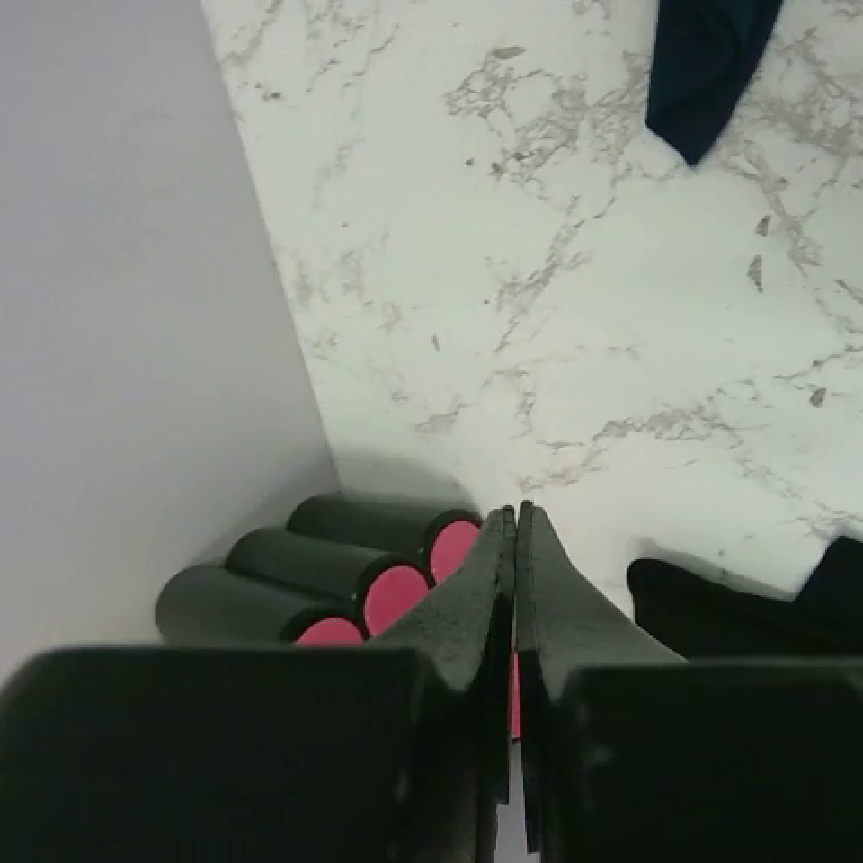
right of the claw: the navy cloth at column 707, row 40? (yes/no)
yes
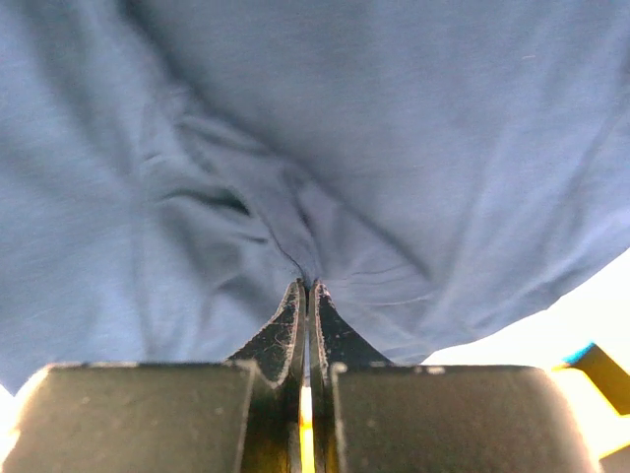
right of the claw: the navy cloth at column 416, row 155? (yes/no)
yes
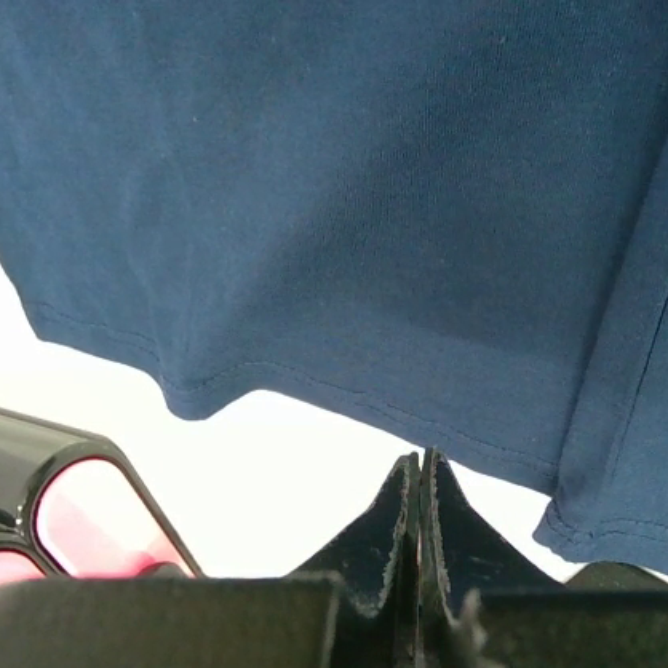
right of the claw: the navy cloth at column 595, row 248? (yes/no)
yes
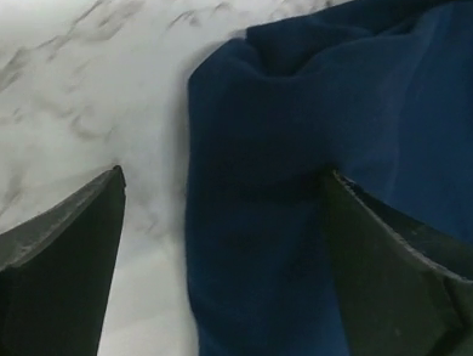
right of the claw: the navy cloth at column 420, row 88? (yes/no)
yes
